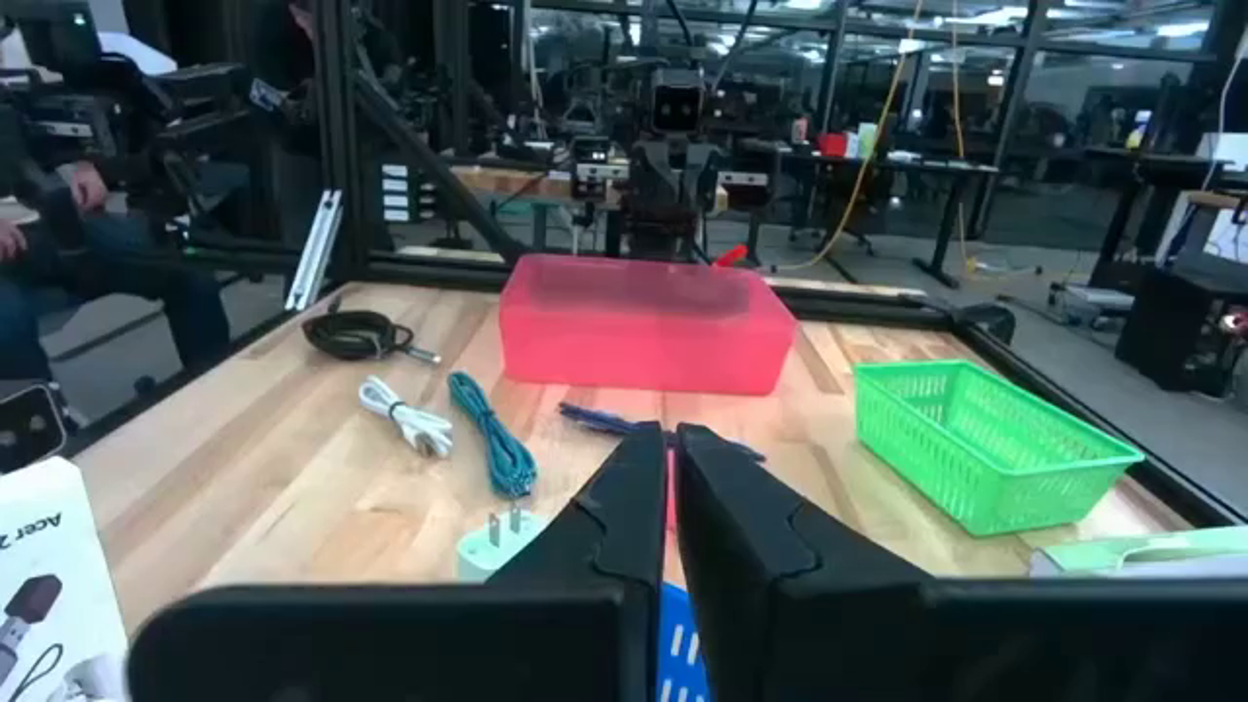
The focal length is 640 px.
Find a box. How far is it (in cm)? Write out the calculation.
Pixel: (644, 324)
Opposite edges: (499, 316), (793, 334)
Size in the image = √((793 − 499)² + (334 − 316)²) = 295 px
Real size ≈ 24.6 cm
Depth = focal length × real size ÷ size in the image = 640 × 24.6 ÷ 295 = 53.4 cm
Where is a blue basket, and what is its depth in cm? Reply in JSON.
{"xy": [683, 671], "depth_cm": 24.2}
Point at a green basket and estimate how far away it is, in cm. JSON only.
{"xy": [1011, 496], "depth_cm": 37.6}
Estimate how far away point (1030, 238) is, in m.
4.242
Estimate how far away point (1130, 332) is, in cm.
295.8
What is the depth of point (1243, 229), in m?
2.778
